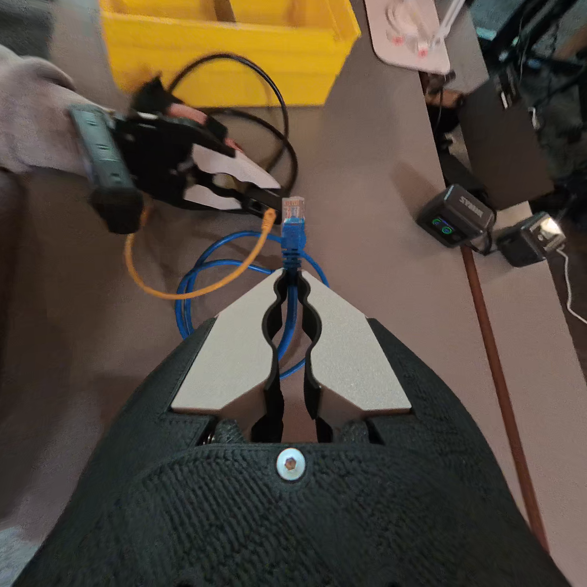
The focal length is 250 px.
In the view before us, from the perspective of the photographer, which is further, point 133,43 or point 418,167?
point 418,167

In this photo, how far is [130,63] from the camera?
271mm

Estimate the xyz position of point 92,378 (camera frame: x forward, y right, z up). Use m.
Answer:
(0.253, -0.206, -0.087)

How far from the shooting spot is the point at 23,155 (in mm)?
264

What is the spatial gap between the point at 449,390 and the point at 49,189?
1.367 ft

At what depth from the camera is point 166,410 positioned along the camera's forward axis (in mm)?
64

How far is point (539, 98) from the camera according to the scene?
1713 millimetres

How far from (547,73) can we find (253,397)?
3.034 metres

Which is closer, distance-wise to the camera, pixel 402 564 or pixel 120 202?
pixel 402 564

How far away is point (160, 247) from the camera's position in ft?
0.974

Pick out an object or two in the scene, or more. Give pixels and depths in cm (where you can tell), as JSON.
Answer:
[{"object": "grey table", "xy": [381, 222], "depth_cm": 37.6}, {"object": "orange cord", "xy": [196, 293]}, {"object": "blue ethernet cord", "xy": [292, 237]}, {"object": "switch", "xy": [262, 201], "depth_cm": 27.6}, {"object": "black cable", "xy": [286, 139]}, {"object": "yellow bin", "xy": [229, 47], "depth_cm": 27.6}]

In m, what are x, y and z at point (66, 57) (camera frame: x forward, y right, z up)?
(0.324, -0.299, 0.311)

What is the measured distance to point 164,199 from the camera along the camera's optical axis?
276 mm

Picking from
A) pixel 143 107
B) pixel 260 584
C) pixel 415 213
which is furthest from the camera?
pixel 415 213

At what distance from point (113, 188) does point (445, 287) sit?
41.7cm

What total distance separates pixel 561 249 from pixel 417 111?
1.708m

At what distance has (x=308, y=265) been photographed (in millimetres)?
334

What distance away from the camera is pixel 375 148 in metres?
0.406
